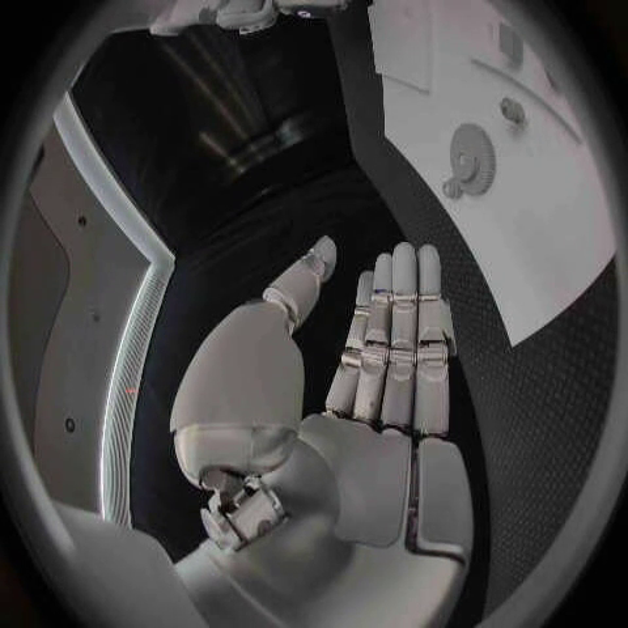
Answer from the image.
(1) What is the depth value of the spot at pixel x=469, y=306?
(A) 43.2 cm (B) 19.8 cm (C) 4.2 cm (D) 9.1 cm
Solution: B
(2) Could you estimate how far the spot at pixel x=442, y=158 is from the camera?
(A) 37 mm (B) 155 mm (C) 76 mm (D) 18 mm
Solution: B
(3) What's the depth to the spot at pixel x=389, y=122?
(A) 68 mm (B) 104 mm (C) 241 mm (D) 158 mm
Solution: C
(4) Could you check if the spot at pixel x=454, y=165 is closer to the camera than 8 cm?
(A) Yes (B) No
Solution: B
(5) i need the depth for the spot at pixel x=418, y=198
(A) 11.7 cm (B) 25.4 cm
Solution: B
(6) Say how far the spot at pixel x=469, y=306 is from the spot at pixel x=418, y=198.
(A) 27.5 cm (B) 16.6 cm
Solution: B
